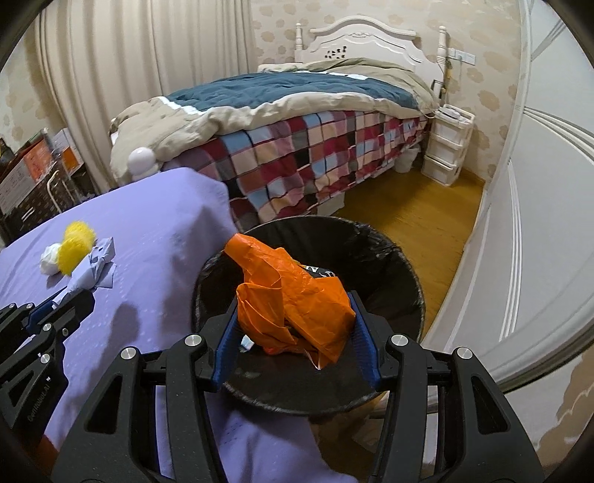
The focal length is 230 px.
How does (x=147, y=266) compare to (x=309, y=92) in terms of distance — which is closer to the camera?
(x=147, y=266)

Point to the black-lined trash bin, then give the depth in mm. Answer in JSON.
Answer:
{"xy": [390, 256], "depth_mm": 294}

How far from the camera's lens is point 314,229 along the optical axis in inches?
13.76

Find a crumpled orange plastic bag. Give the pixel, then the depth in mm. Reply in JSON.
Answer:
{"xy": [293, 297], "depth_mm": 89}

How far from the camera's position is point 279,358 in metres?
0.28

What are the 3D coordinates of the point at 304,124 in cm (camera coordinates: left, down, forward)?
(-2.0, -34.8, 63.0)

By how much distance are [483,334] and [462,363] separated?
329 mm

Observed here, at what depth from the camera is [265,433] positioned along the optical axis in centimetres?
18.5

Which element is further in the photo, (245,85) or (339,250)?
(245,85)

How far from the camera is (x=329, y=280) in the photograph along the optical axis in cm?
10.1

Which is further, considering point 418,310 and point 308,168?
point 308,168

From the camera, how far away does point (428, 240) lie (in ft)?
3.49

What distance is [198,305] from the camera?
233mm

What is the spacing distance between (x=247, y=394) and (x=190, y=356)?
0.15 metres

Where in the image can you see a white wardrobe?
[538, 223]

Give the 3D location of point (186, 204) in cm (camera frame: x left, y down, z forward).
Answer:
(14.4, -4.6, 26.9)

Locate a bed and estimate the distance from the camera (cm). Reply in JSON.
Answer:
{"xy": [297, 122], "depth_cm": 61.2}

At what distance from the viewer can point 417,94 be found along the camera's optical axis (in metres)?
1.09

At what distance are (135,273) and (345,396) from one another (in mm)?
234

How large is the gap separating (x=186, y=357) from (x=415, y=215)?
4.493 ft

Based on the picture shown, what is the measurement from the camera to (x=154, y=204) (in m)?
0.26
